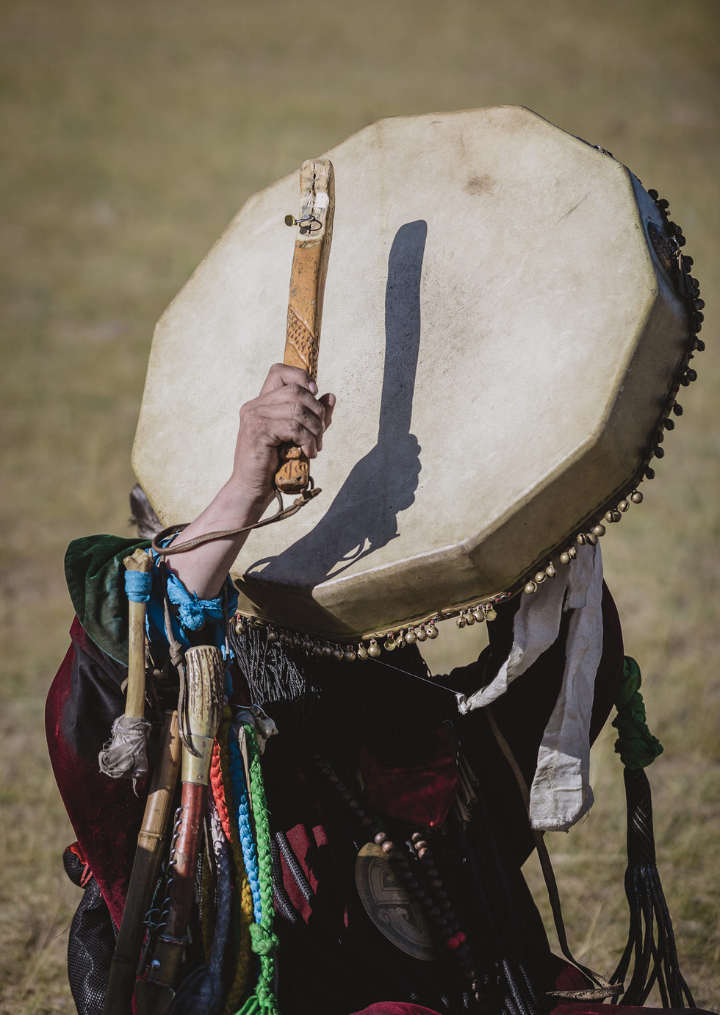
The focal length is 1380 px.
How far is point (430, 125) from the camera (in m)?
1.452
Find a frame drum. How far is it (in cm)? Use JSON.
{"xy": [433, 367], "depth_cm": 134.2}
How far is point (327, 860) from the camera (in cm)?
142.3
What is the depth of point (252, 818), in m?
1.317
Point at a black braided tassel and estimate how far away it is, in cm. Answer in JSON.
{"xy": [648, 910], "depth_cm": 156.9}
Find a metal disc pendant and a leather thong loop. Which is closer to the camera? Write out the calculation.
Metal disc pendant: pixel (391, 905), depth ≈ 142.5 cm
Leather thong loop: pixel (231, 532), depth ≈ 122.3 cm
Depths: 122.3 < 142.5
Closer: leather thong loop
